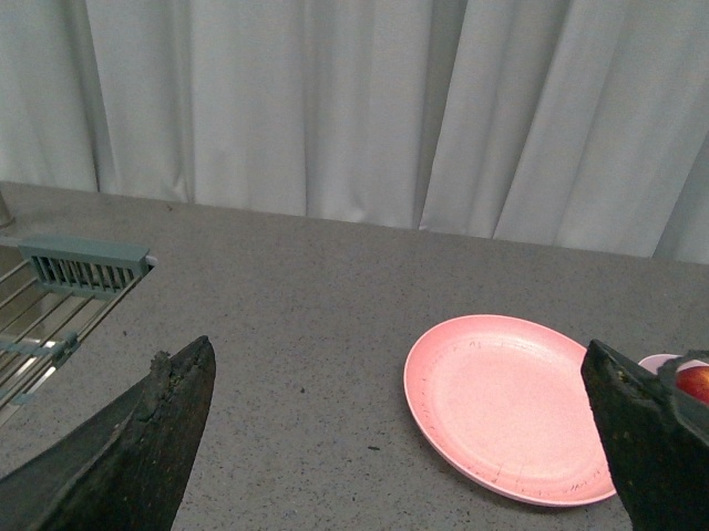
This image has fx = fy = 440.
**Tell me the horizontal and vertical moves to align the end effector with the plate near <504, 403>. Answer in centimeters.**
Shift 14.4 cm to the right and 27.4 cm down.

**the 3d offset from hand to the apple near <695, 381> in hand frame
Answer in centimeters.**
30.8 cm to the right, 22.5 cm down and 22.3 cm forward, gripper frame.

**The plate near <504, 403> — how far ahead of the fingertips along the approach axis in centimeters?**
That'd be 24.3 cm.

